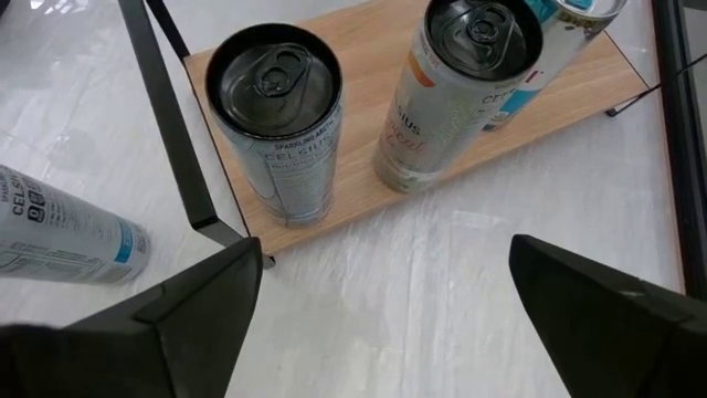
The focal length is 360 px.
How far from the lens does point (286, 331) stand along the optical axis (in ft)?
0.978

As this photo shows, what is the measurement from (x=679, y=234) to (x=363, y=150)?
32.6cm

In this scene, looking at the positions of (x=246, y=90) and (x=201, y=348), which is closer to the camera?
(x=201, y=348)

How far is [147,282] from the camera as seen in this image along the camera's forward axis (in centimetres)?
30.0

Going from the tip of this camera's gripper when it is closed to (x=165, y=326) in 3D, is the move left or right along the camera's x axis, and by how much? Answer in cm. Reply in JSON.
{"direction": "left", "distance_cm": 4.1}

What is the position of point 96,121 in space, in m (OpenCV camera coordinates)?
(-0.243, -0.076, 0.341)

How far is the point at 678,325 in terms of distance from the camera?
62mm

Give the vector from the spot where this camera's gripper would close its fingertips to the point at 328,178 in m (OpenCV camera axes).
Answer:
(-0.024, -0.031, 0.094)

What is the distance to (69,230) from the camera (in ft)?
0.692

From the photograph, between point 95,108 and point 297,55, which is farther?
point 95,108

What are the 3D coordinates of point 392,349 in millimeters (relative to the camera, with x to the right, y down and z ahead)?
(34, 124, 301)

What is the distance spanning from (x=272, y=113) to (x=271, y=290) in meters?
0.202

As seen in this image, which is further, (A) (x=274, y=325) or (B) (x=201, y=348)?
(A) (x=274, y=325)

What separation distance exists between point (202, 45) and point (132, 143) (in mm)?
125

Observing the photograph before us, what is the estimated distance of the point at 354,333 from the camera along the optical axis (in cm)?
30.2

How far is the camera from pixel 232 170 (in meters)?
0.289

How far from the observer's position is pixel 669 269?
1.118 feet

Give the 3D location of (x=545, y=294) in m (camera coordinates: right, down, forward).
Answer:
(0.050, 0.024, 0.094)

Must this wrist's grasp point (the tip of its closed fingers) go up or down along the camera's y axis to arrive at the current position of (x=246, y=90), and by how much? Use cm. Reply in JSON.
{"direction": "up", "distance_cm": 6.3}

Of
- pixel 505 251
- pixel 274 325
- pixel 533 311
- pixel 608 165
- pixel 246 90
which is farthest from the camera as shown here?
pixel 608 165

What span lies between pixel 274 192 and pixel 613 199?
13.61 inches

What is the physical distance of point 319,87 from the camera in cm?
14.7

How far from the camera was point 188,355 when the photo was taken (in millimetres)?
67

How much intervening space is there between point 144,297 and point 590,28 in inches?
9.81

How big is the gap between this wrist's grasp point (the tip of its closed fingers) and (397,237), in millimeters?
224

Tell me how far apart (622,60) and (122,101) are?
49.3 centimetres

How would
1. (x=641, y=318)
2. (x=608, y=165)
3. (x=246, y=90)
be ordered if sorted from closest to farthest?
1. (x=641, y=318)
2. (x=246, y=90)
3. (x=608, y=165)
